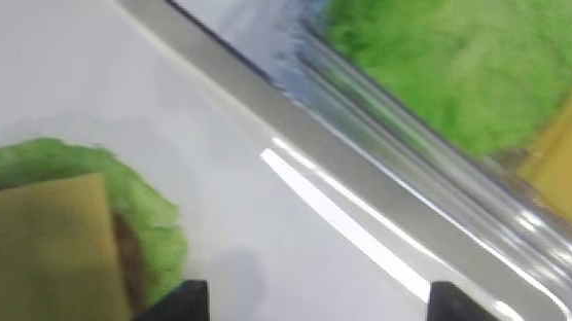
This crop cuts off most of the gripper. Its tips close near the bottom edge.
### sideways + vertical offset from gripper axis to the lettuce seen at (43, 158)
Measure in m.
left 0.106 meters, up 0.017 meters

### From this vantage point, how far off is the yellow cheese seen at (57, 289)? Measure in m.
0.173 meters

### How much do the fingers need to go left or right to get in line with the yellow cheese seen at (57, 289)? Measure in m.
left 0.090 meters

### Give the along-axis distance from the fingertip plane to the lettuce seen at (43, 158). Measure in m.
0.085 meters

